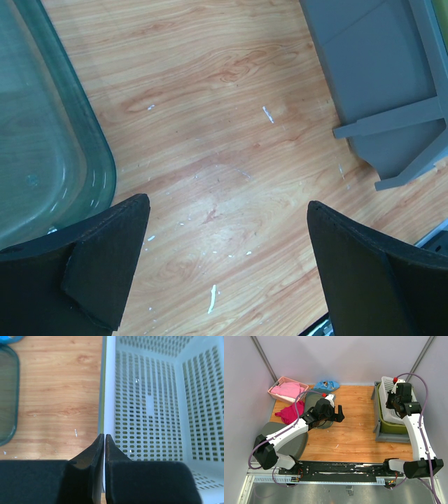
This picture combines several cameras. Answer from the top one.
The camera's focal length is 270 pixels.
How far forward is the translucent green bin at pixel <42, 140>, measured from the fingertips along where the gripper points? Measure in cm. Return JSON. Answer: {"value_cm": 11.7}
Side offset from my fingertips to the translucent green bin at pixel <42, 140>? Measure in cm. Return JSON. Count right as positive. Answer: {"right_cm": -19.4}
